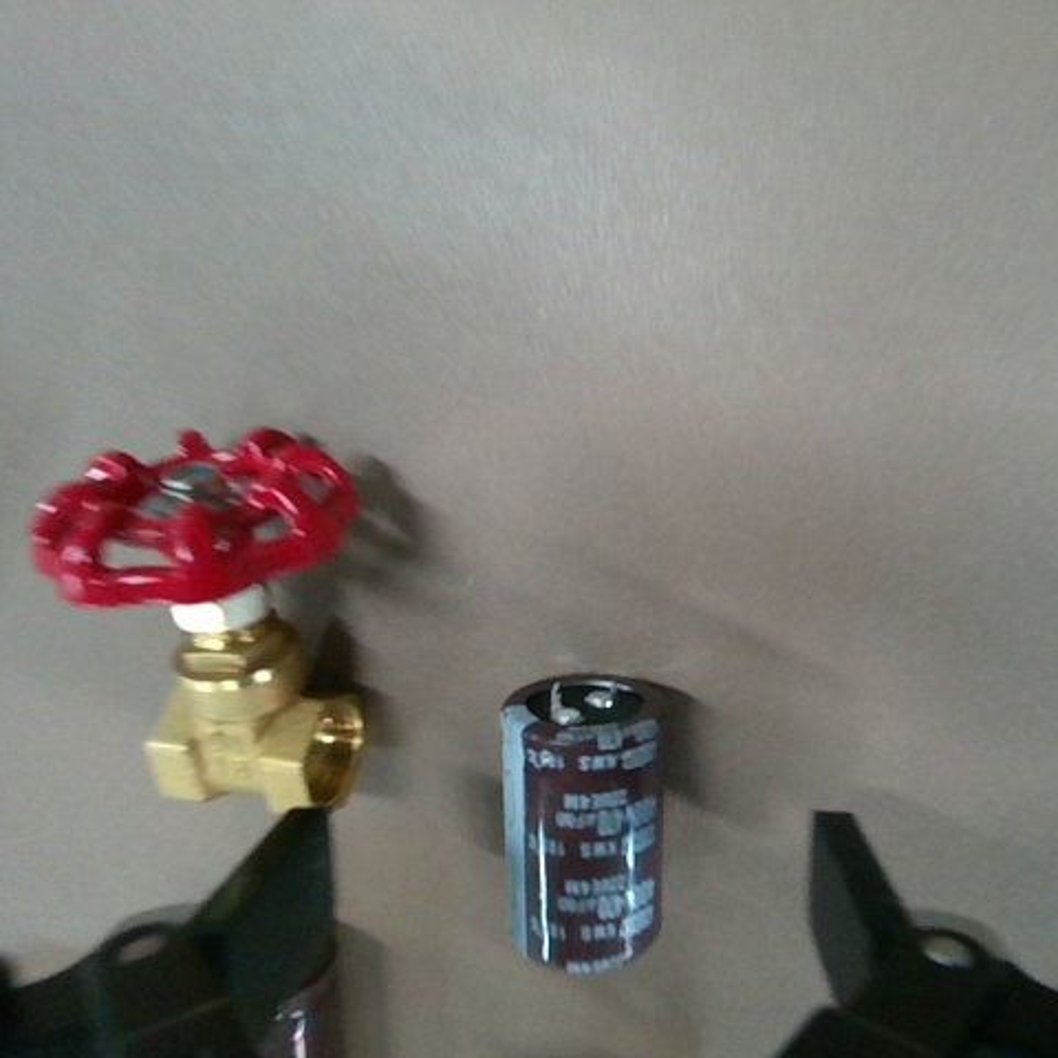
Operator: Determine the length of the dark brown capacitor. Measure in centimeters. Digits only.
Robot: 5.3
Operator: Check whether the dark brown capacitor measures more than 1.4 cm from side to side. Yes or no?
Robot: yes
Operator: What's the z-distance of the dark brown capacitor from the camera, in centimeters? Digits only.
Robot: 14.6
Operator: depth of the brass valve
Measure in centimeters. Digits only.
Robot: 13.2
